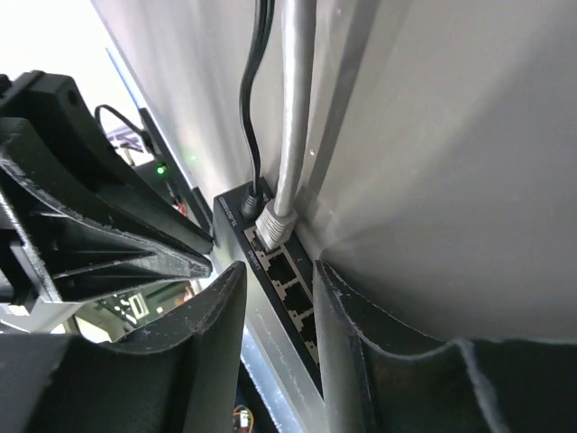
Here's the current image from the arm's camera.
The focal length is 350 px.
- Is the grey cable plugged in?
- Yes, the grey cable's end is seated in a port on the black strip.
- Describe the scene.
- Dark gripper fingers are close to a black strip of ports set beside pale grey panels. A thin black cable and a thicker grey cable run into one end of the strip. More cables and a small green light are visible in the background on the left.
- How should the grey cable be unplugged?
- Grip it by the connector body rather than the cable, and pull it straight out of the port.
- Please give distance of pixel (77,29) from the thin black power lead near (245,91). Round it.
- Looks like 0.62 m.
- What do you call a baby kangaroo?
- A joey
